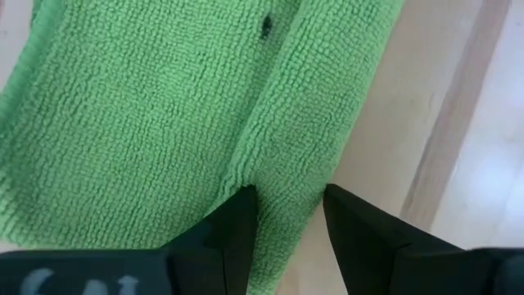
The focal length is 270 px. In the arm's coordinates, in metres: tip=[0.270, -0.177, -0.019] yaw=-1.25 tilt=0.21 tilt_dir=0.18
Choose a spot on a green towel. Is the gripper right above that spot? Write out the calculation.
Green towel: pixel (282, 167)
Going straight down, the gripper lands at: (288, 196)
Offset right in the image ≈ -0.004 m
Offset up in the image ≈ 0.014 m
Image right, in the arm's axes = (cos(yaw), sin(yaw)) = (cos(-1.25), sin(-1.25)) = (0.315, -0.949)
Image up, in the arm's axes = (-sin(yaw), cos(yaw)) = (0.949, 0.315)
Move = offset right × image right + offset up × image up = -0.004 × (0.315, -0.949) + 0.014 × (0.949, 0.315) = (0.012, 0.008) m
New position = tip + move = (0.270, -0.177) + (0.012, 0.008) = (0.282, -0.169) m
Distance to move = √(0.012² + 0.008²) = 0.014 m
Lined up (within 0.02 m)? 0.014 < 0.02, so yes
